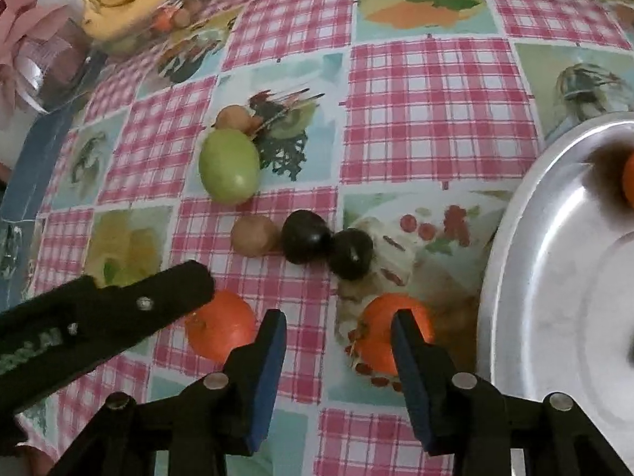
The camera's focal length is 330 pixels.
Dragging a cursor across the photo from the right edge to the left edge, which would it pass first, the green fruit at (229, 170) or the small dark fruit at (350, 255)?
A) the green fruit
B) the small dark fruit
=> B)
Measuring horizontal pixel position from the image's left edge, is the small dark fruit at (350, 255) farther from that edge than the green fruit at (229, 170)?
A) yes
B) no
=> A)
